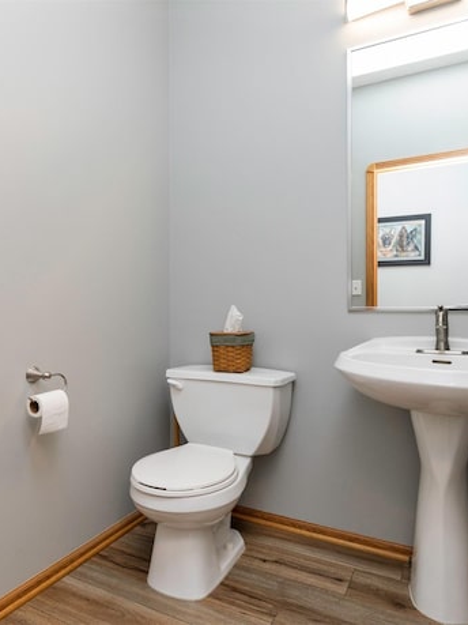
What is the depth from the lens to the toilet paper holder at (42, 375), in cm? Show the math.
Edges: (25, 374), (66, 378)
Actual span across the view ≈ 13.7 cm
Apparent span = √((66 − 25)² + (378 − 374)²) = 41 px
Focal length ≈ 450 px
Depth = focal length × actual span ÷ apparent span = 450 × 13.7 ÷ 41 = 150.4 cm
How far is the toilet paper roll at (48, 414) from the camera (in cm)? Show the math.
Edges: (48, 390), (48, 434)
Actual span across the view ≈ 13.6 cm
Apparent span = 434 − 390 = 44 px
Depth = focal length × actual span ÷ apparent span = 450 × 13.6 ÷ 44 = 139.1 cm
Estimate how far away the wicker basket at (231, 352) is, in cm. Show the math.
Edges: (211, 352), (253, 352)
Actual span across the view ≈ 16.8 cm
Apparent span = 253 − 211 = 42 px
Depth = focal length × actual span ÷ apparent span = 450 × 16.8 ÷ 42 = 180.0 cm
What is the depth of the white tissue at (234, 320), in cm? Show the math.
Edges: (235, 305), (229, 333)
Actual span across the view ≈ 11.7 cm
Apparent span = √((235 − 229)² + (333 − 305)²) = 29 px
Depth = focal length × actual span ÷ apparent span = 450 × 11.7 ÷ 29 = 181.6 cm
